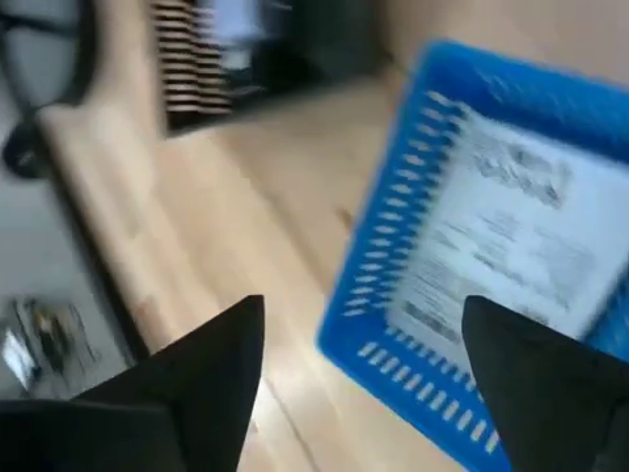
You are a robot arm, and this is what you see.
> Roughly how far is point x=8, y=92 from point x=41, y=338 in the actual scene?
approx. 2.531 m
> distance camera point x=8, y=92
approx. 0.522 m
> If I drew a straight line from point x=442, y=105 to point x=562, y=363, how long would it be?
approx. 0.134 m
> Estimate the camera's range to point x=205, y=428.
approx. 0.068 m
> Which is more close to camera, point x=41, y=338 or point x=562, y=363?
point x=562, y=363
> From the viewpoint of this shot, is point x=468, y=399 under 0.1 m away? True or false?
false
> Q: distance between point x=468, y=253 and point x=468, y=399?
approx. 0.068 m
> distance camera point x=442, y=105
approx. 0.178 m
